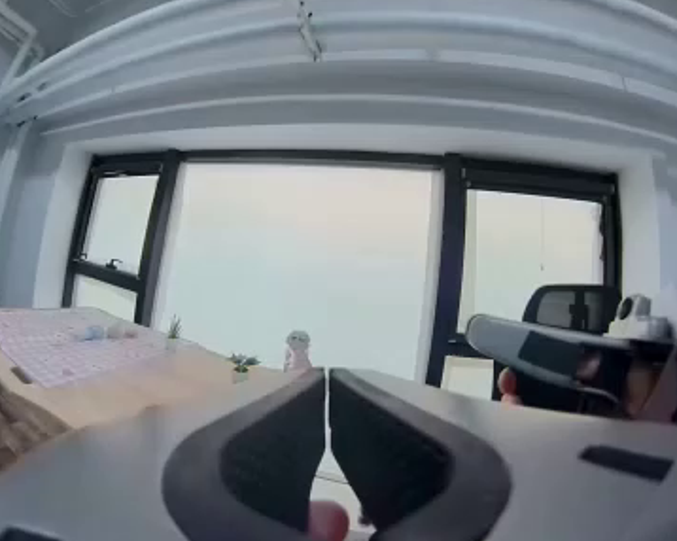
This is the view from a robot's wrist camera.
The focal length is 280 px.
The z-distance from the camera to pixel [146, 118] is 135 cm.
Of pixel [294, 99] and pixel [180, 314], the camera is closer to pixel [294, 99].
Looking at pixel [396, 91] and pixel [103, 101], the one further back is pixel [103, 101].
